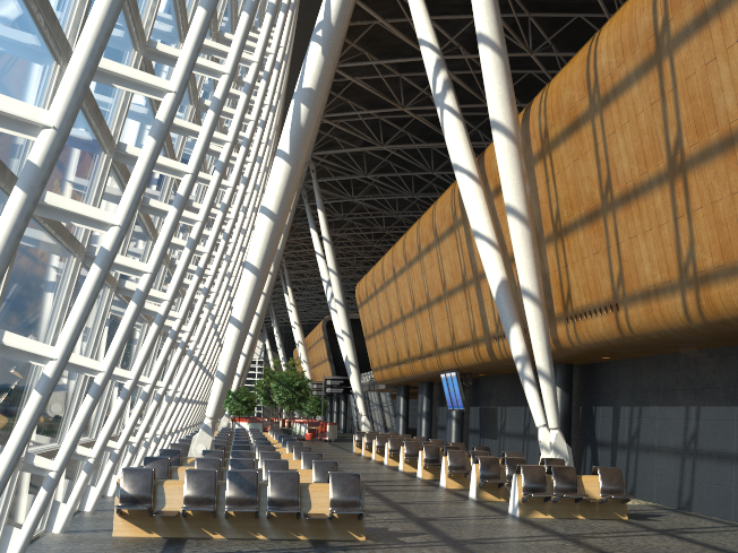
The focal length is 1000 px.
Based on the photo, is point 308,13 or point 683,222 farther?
point 308,13

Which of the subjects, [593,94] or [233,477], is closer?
[233,477]

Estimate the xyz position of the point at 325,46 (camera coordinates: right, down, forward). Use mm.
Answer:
(-838, -4343, 19873)

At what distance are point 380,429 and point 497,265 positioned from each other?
130 feet

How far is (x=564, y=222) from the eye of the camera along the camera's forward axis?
1962 cm

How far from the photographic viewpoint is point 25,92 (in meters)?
7.19

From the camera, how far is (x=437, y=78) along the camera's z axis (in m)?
24.6

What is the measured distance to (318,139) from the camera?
57466 millimetres

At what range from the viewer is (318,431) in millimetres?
55780

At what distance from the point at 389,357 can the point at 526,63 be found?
49.6 feet

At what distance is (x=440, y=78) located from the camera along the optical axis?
2459cm

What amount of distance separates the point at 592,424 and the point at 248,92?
45.3ft

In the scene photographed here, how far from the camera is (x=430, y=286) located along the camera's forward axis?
32.6 m

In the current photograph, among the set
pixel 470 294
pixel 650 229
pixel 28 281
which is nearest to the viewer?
pixel 28 281

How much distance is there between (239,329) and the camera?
2019 cm

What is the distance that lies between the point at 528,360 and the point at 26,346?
53.5 ft

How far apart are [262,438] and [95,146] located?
18683 mm

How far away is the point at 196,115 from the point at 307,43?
61.9 feet

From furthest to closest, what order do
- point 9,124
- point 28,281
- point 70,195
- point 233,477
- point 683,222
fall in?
point 683,222
point 233,477
point 70,195
point 28,281
point 9,124

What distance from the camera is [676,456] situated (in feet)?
62.9

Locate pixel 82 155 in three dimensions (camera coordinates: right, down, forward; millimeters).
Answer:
(-2660, -1107, 9462)

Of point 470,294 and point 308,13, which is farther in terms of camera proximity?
point 308,13

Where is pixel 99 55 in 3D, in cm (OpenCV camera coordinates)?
(-136, -110, 521)
